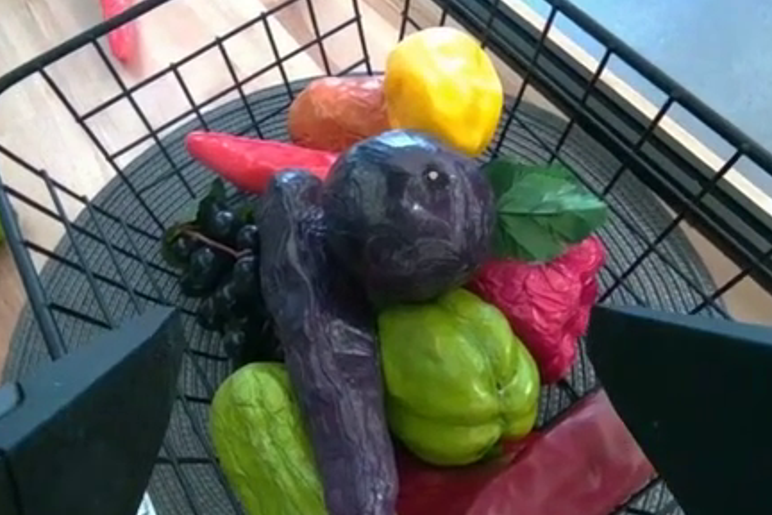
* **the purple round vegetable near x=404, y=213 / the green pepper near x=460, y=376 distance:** 6.0 centimeters.
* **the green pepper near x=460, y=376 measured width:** 5.5 centimeters.
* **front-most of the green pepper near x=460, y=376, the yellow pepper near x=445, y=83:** The green pepper.
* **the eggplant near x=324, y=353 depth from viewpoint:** 20.9 centimeters.
